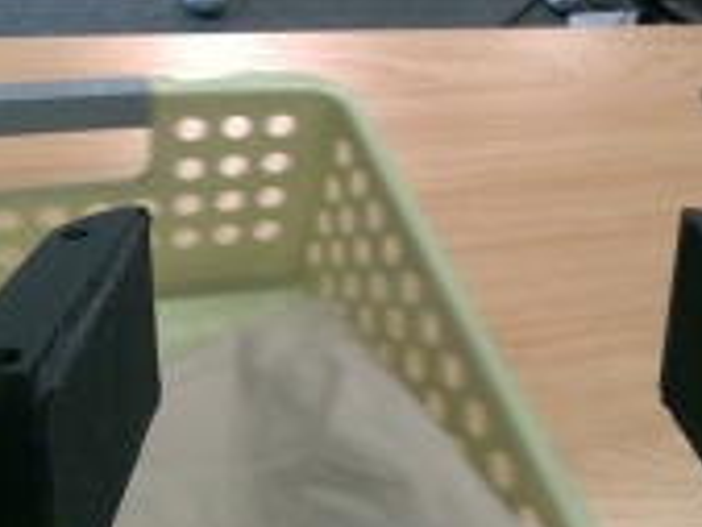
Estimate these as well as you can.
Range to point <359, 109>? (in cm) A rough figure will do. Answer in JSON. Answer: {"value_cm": 29}
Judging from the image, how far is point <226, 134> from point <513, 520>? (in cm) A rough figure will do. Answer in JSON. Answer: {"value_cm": 15}
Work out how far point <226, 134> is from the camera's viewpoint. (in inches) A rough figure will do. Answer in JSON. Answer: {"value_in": 12}
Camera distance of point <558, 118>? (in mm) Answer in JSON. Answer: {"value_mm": 455}
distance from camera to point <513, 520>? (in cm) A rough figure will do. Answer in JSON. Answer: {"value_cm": 21}
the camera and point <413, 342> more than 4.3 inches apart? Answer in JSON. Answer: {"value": true}
